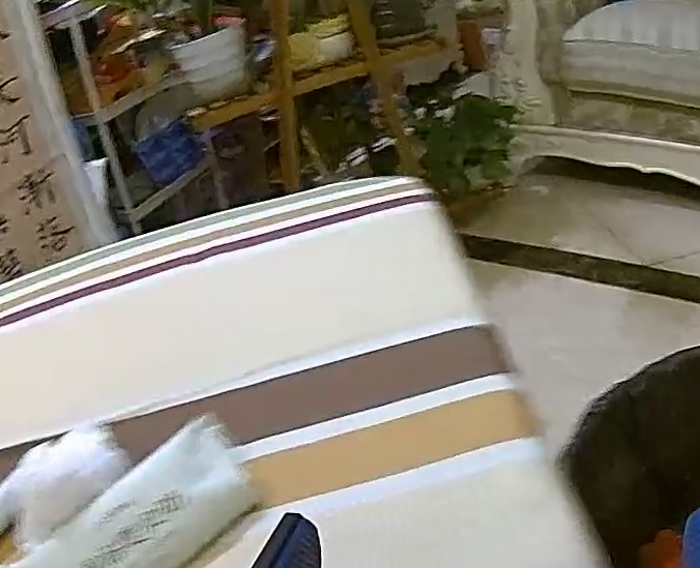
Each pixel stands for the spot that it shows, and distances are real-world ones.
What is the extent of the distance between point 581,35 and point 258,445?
1.43 meters

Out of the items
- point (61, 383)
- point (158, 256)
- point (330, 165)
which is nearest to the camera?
point (61, 383)

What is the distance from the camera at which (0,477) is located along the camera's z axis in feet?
0.79

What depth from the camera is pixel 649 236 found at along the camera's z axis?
4.463 ft

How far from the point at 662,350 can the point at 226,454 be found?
1.06 m

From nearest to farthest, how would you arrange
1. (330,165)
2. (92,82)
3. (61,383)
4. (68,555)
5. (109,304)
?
(68,555) → (61,383) → (109,304) → (92,82) → (330,165)

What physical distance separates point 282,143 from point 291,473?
1.09 meters

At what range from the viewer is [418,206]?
13.54 inches

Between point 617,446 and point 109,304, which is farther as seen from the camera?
point 109,304

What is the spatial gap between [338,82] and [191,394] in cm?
115.8

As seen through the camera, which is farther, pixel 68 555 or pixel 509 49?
pixel 509 49

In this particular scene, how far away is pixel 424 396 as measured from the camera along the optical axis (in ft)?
0.72

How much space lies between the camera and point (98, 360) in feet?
0.96

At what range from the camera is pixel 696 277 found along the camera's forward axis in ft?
3.96

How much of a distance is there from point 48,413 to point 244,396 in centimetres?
10.5

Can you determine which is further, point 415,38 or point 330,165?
point 330,165

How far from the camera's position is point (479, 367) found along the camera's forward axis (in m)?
0.23

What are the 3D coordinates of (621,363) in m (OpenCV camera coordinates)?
(0.484, 0.139, 1.057)

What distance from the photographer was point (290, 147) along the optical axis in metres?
1.24

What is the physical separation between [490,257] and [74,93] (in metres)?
1.01

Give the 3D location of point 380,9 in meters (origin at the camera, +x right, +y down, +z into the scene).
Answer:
(0.039, -0.572, 1.242)

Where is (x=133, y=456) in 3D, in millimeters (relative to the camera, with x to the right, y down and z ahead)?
(-86, 63, 230)

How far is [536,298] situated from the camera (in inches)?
49.84
